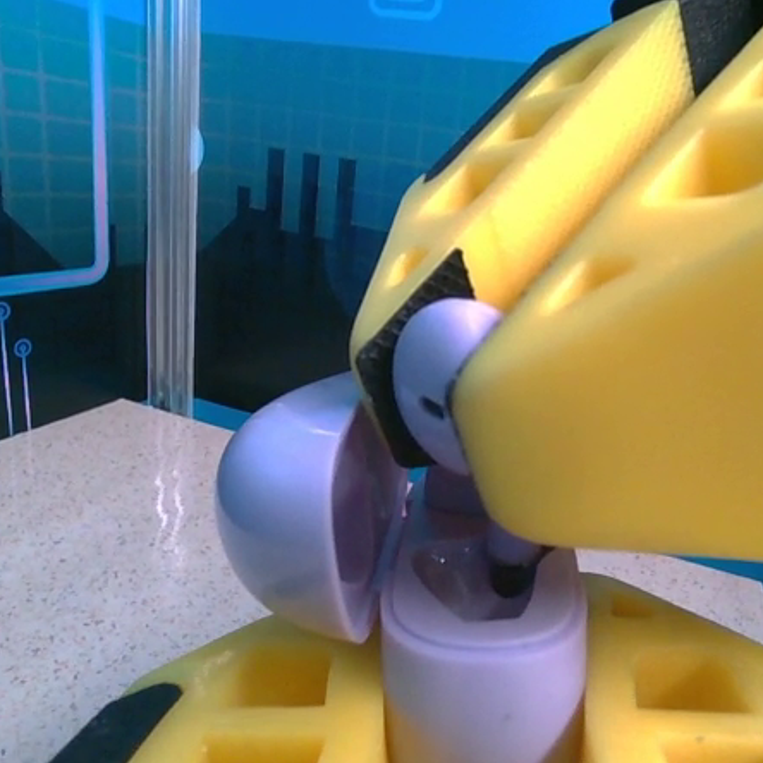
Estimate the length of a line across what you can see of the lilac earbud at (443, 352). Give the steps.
Actual span ≈ 1.4 cm
Edge pixels: (423, 451), (454, 298)
Apparent span = √((454 − 423)² + (451 − 298)²) = 156 px
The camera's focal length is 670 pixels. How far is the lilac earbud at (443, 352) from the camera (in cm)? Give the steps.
Depth = focal length × actual span ÷ apparent span = 670 × 1.4 ÷ 156 = 6.0 cm
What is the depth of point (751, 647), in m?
0.069
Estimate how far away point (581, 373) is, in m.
0.045
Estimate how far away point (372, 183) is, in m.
0.685
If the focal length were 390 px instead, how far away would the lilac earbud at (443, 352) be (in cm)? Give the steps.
Depth = focal length × actual span ÷ apparent span = 390 × 1.4 ÷ 156 = 3.5 cm
